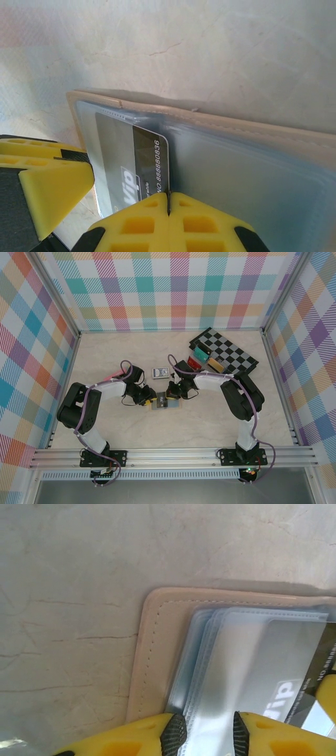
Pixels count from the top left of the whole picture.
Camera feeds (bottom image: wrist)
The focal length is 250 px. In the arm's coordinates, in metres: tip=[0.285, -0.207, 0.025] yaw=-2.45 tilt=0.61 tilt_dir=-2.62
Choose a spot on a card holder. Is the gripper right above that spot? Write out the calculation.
Card holder: at (160, 628)
Going straight down, the gripper lands at: (202, 721)
Offset right in the picture ~ -0.009 m
Offset up in the picture ~ 0.040 m
Picture right, in the arm's axes = (cos(yaw), sin(yaw)) = (cos(-2.45), sin(-2.45)) = (-0.770, -0.638)
Picture up, in the arm's axes = (-sin(yaw), cos(yaw)) = (0.638, -0.770)
Move = offset right * picture right + offset up * picture up = -0.009 * (-0.770, -0.638) + 0.040 * (0.638, -0.770) = (0.032, -0.025) m
Target = tip + move = (0.285, -0.207) + (0.032, -0.025) = (0.317, -0.232) m
Length of the move = sqrt(0.032**2 + (-0.025)**2) = 0.041 m
Lined up (within 0.02 m)? 0.041 >= 0.02, so no
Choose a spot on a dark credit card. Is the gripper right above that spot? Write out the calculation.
Dark credit card: at (331, 649)
Going straight down, the gripper lands at: (202, 721)
Offset right in the picture ~ 0.069 m
Offset up in the picture ~ 0.009 m
Picture right, in the arm's axes = (cos(yaw), sin(yaw)) = (cos(-2.45), sin(-2.45)) = (-0.770, -0.638)
Picture up, in the arm's axes = (-sin(yaw), cos(yaw)) = (0.638, -0.770)
Move = offset right * picture right + offset up * picture up = 0.069 * (-0.770, -0.638) + 0.009 * (0.638, -0.770) = (-0.047, -0.051) m
Target = tip + move = (0.285, -0.207) + (-0.047, -0.051) = (0.238, -0.258) m
Length of the move = sqrt((-0.047)**2 + (-0.051)**2) = 0.069 m
Lined up (within 0.02 m)? 0.069 >= 0.02, so no
